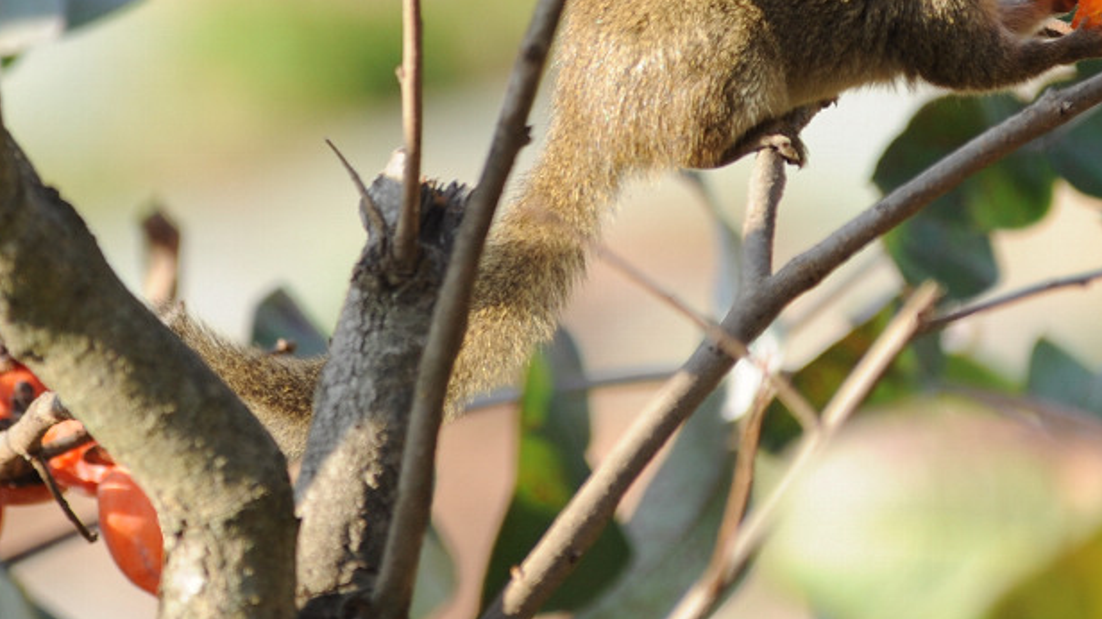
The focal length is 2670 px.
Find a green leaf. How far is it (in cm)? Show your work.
Pixel: (553, 482)
Edges: (553, 610), (557, 335)
Apparent span = sqrt((557 - 553)^2 + (610 - 335)^2) = 275 px
Actual span ≈ 8.5 cm
Depth = focal length * actual span / apparent span = 2670 * 8.5 / 275 = 82.5 cm
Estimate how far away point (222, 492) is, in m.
0.629
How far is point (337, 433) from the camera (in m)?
0.700
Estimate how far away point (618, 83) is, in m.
1.007
